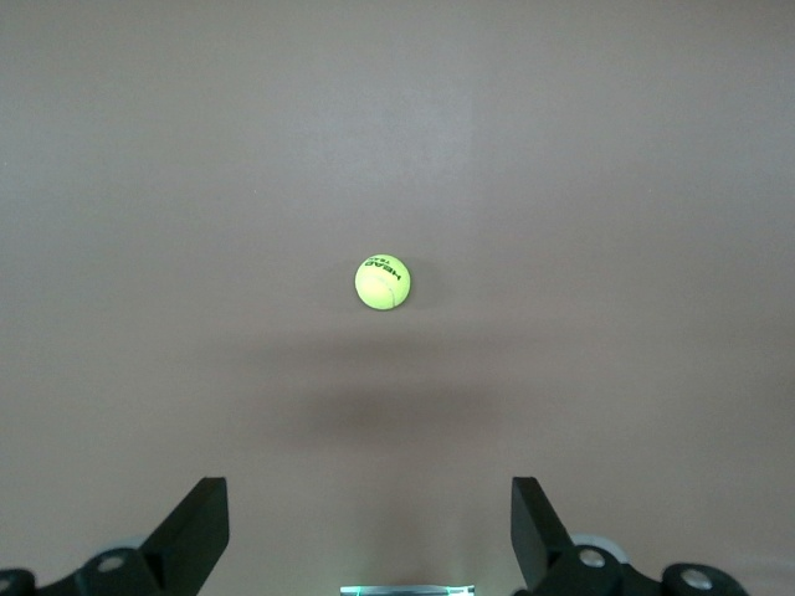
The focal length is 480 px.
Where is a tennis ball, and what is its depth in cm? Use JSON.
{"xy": [381, 279], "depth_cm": 56.1}
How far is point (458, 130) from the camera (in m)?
0.583
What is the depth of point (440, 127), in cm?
58.2
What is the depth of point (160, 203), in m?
0.599
